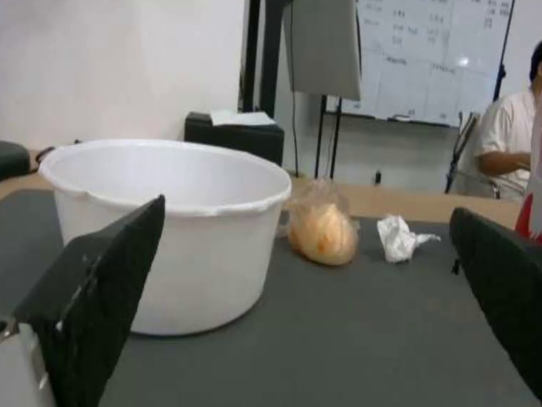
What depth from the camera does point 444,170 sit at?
332.3 cm

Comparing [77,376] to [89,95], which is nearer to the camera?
[77,376]

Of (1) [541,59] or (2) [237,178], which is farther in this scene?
(1) [541,59]

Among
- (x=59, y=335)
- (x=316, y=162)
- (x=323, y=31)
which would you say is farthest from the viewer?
(x=316, y=162)

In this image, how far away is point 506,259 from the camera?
0.092 metres

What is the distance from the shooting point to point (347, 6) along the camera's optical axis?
63.09 inches

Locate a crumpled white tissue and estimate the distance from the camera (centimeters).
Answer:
(399, 236), 46.0 centimeters

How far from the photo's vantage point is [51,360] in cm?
7.1

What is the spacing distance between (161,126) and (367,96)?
2.382 m

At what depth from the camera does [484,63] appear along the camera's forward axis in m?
2.975

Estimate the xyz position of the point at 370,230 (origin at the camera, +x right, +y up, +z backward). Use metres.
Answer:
(0.163, -0.034, -0.566)

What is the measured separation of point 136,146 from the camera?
0.417 meters

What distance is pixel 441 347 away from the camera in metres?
0.319

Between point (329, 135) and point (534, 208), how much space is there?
2.431m

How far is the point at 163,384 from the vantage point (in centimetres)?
24.4

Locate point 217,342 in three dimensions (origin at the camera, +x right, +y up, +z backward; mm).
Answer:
(-45, -87, -289)

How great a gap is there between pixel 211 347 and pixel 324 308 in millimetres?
123

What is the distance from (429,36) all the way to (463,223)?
10.451 ft

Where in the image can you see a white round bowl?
(172, 228)
